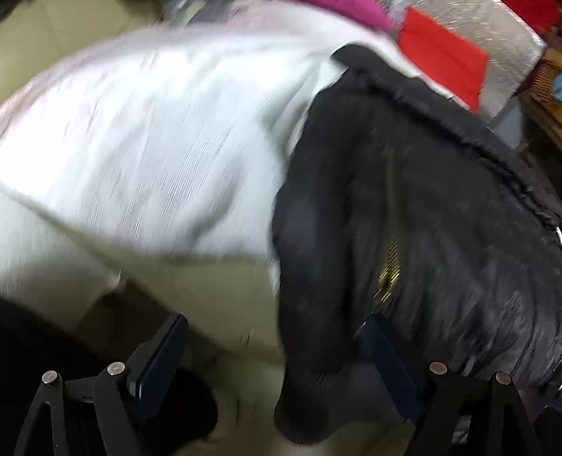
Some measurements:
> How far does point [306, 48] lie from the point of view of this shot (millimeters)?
Roughly 360 millimeters.
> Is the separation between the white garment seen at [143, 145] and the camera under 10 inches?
Yes
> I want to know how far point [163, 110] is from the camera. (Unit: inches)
Estimated at 7.4 inches.
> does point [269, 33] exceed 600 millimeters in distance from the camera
No
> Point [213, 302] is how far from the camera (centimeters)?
That's 15.5 centimeters.
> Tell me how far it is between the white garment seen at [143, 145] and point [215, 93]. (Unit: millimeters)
Just about 86 millimeters.
